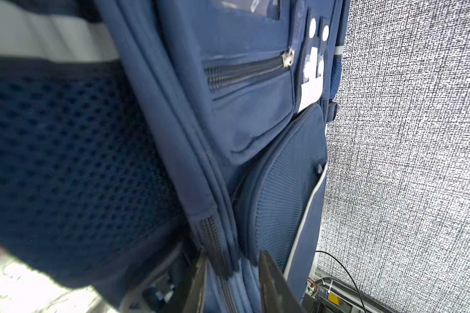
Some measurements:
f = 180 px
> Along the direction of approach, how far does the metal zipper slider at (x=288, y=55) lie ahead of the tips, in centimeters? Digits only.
7.0
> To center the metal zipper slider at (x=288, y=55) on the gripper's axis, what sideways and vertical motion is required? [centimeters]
right 4.1; up 9.2
